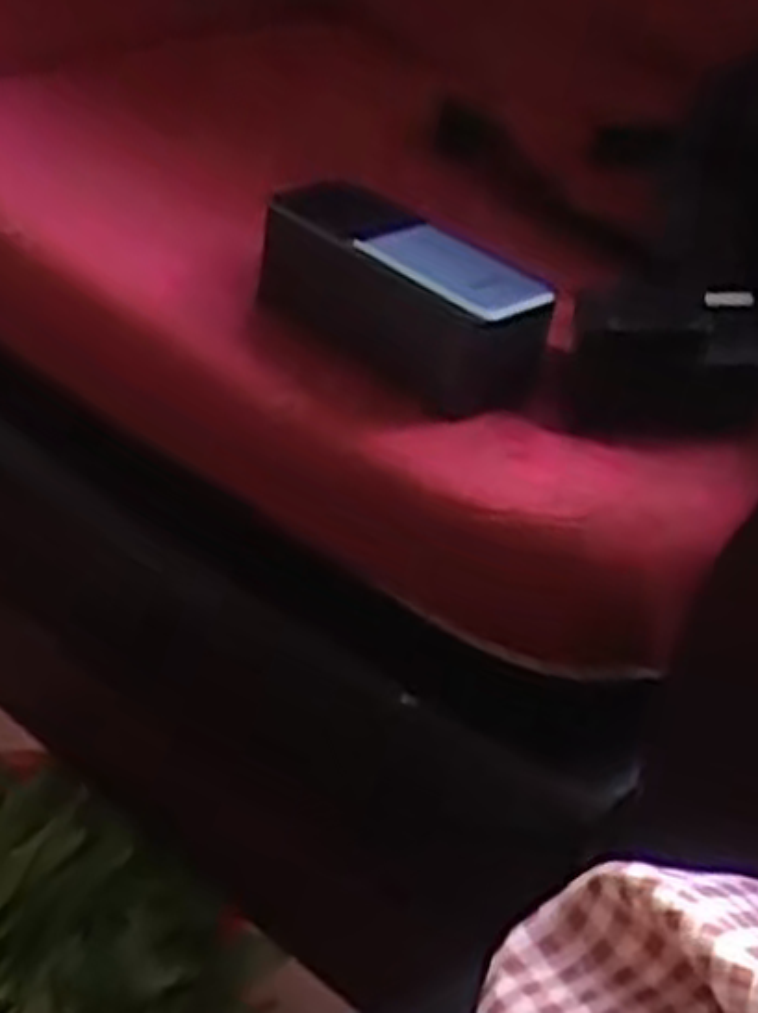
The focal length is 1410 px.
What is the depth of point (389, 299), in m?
0.548
